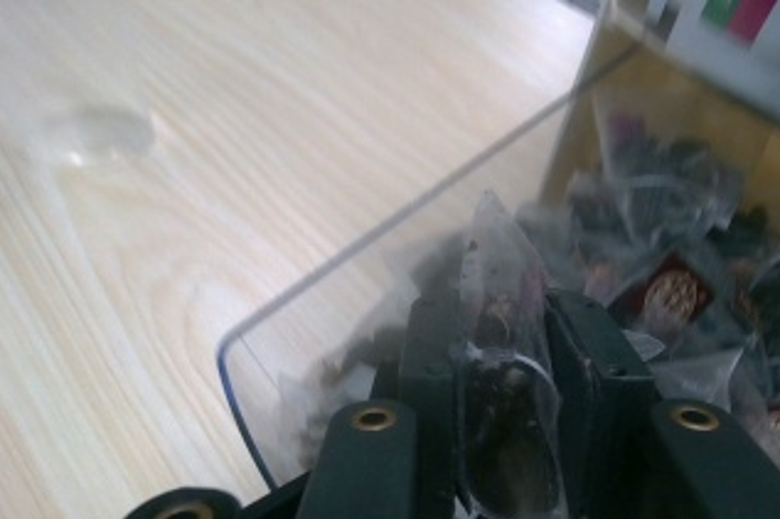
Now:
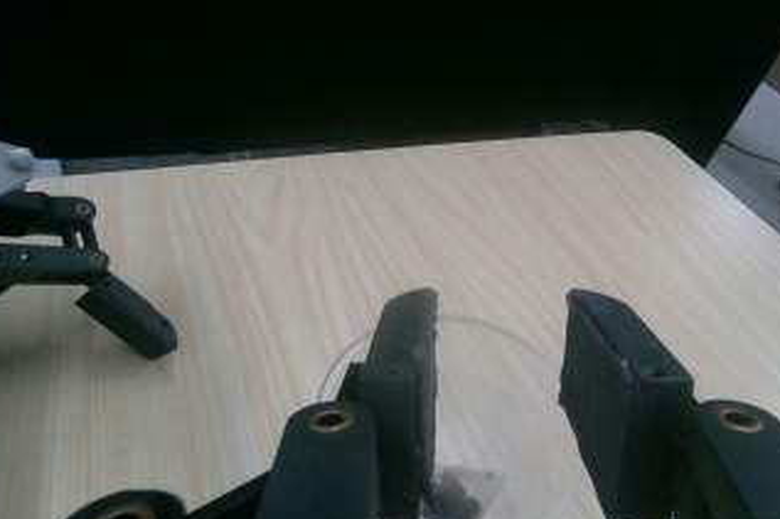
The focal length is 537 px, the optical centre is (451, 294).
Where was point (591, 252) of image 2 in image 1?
out of view
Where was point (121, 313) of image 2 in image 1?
moved
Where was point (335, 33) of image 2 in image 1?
out of view
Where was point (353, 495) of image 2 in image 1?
on the gripper
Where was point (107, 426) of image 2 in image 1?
out of view
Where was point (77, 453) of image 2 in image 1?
out of view
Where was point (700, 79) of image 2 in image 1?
out of view
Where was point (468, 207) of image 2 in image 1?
out of view
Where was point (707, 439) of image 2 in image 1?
on the gripper
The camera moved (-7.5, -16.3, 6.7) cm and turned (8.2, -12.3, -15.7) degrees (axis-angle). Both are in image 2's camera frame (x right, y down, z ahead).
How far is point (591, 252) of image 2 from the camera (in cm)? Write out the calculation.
Same point in image 1: out of view, so can't triangulate
Depth ≈ 34.3 cm
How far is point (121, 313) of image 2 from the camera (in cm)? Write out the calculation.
Same point in image 1: it moved, so can't triangulate
Depth ≈ 22.5 cm
